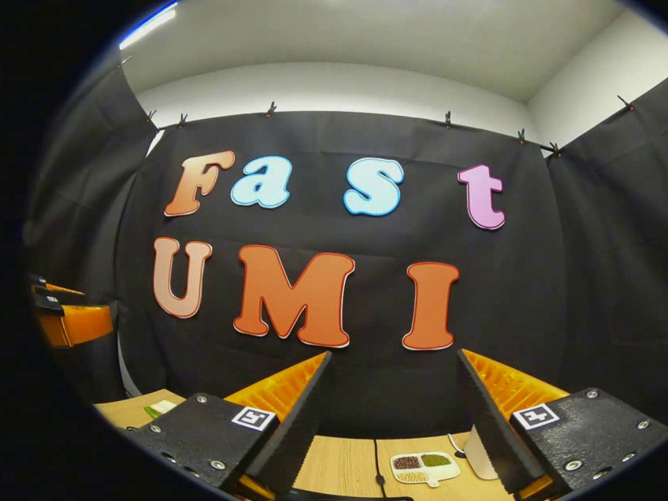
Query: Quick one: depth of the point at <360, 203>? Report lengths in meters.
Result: 0.706
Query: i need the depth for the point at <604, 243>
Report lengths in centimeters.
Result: 43.6
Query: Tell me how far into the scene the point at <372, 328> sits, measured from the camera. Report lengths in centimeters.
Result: 61.6
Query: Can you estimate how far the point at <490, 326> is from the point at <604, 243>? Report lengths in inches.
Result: 19.6
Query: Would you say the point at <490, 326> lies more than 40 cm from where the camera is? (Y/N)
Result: Y.
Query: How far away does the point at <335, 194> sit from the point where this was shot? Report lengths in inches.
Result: 28.6
